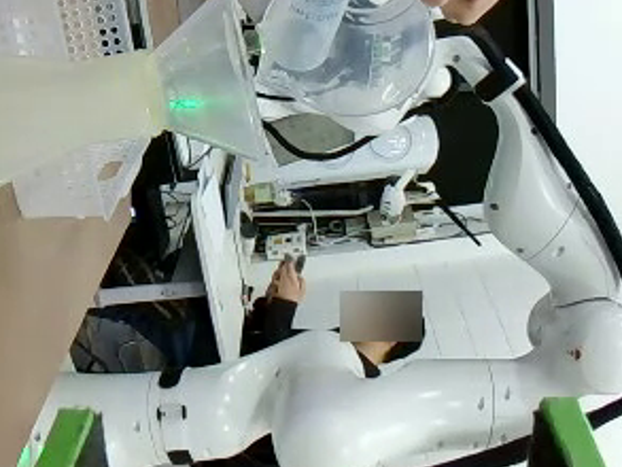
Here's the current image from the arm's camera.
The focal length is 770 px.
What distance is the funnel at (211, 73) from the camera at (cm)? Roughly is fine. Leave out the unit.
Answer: 36
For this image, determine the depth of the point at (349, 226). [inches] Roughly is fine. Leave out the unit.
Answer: 205
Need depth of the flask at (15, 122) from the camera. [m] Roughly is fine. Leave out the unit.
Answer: 0.37
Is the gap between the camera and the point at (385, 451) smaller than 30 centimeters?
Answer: nope
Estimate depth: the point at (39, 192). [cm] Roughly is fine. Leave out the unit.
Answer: 58
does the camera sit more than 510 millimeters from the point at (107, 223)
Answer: yep
